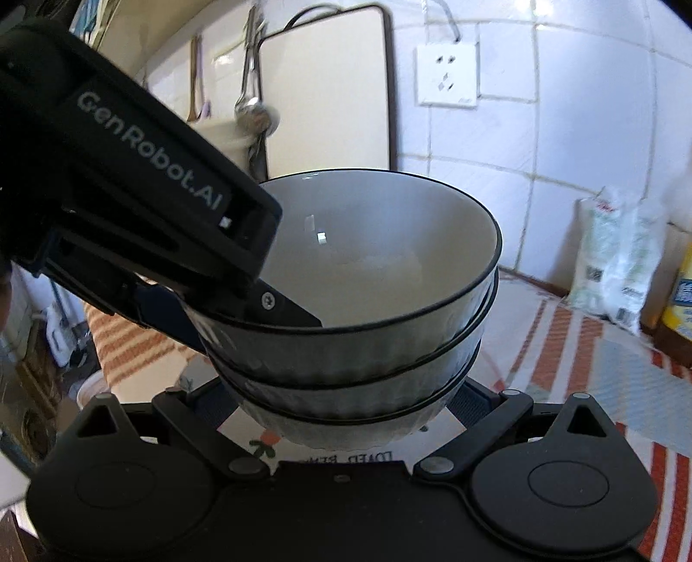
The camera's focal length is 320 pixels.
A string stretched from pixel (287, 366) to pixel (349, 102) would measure forty-seven centimetres.
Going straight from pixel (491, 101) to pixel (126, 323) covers fifty-two centimetres.
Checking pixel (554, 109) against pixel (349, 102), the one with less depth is pixel (554, 109).
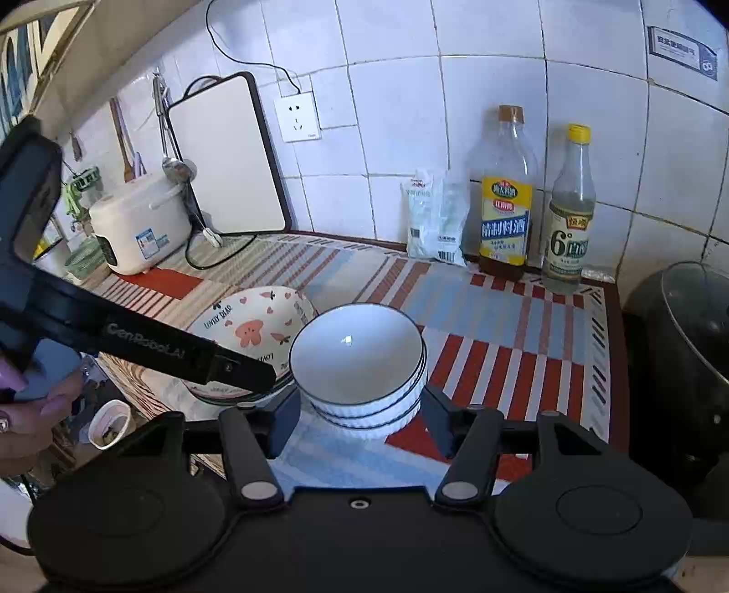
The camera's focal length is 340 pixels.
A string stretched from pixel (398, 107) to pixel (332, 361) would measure forty centimetres.
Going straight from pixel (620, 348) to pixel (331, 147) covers fifty-seven centimetres.
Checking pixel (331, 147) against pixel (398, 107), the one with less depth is pixel (398, 107).
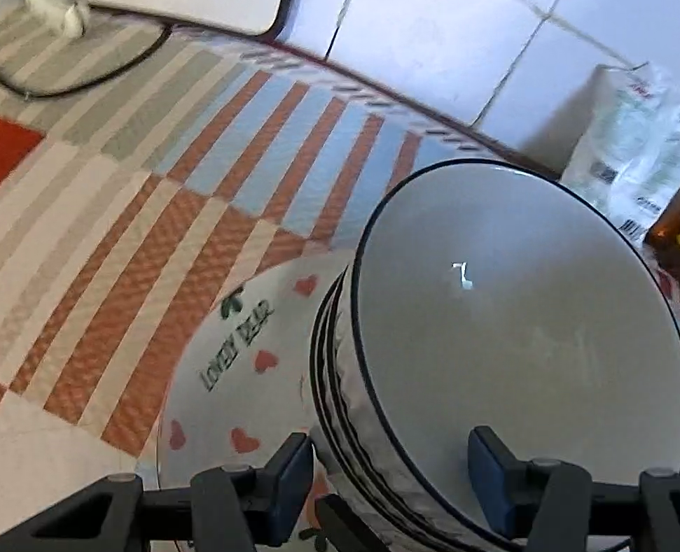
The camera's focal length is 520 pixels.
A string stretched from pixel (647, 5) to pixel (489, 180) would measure thirty-one centimetres.
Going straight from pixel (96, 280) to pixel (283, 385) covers twelve centimetres.
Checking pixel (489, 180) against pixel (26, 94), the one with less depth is pixel (489, 180).
